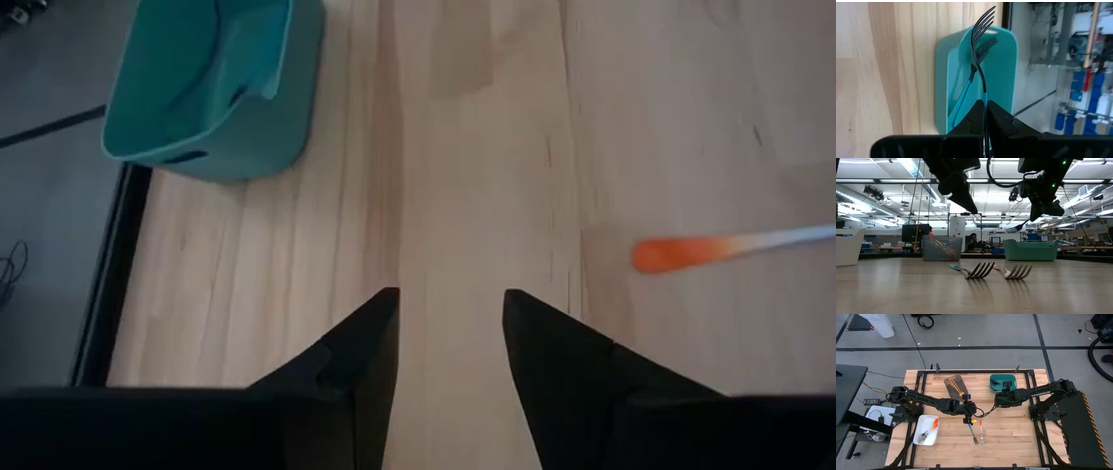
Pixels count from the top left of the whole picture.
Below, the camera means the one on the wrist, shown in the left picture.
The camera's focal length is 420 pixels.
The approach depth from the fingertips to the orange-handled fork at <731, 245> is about 9.1 cm.
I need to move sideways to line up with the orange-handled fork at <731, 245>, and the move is 13.8 cm to the right.
